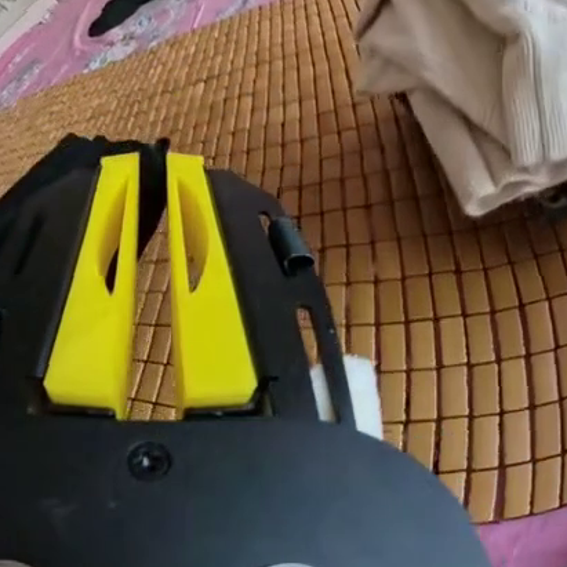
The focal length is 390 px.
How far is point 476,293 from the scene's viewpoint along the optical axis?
1.214 ft

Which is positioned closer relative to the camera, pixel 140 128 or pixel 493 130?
pixel 493 130

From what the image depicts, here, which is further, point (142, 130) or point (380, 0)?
point (142, 130)

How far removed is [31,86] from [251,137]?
1071 mm

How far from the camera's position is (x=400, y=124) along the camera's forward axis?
0.483 metres

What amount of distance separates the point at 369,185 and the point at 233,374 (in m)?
0.424

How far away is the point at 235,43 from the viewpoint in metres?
0.713

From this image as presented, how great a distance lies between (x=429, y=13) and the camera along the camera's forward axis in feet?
0.741

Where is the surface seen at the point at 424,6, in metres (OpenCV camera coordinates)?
(0.117, -0.181, 0.229)

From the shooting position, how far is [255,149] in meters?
0.544

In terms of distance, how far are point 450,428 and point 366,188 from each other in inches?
10.68

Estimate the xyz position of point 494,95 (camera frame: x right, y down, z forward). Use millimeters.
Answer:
(131, -94, 200)

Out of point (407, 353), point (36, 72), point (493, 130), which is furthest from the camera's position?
point (36, 72)

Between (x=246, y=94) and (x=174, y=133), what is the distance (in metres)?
0.147

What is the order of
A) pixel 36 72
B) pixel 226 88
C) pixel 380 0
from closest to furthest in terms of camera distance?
pixel 380 0 → pixel 226 88 → pixel 36 72

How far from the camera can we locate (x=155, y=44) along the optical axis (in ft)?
2.775

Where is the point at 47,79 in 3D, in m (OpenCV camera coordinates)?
(-0.789, -0.674, 1.011)

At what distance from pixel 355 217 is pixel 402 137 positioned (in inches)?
5.15

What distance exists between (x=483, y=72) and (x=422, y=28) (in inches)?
2.20

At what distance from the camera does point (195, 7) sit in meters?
0.875

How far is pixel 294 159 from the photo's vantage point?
0.514 meters

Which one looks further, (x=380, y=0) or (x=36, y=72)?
(x=36, y=72)

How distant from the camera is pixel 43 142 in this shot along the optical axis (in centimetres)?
78.1
